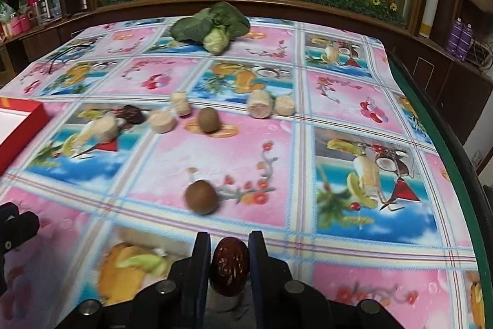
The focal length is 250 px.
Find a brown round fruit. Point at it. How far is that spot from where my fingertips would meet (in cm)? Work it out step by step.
Where the fingertips would meet: at (229, 246), depth ~ 12.9 cm
Brown round fruit: at (201, 197), depth ~ 16.5 cm
Forward = object depth - fingertip depth = 16.5 - 12.9 = 3.6 cm
Right of the fingertips ~ -1.8 cm
Down from the fingertips ~ -2.3 cm
Total distance = sqrt(forward**2 + right**2 + down**2) = sqrt(3.6**2 + (-1.8)**2 + (-2.3)**2) = 4.6 cm
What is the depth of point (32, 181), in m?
0.197
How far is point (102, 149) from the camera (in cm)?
22.5
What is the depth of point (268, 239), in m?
0.164
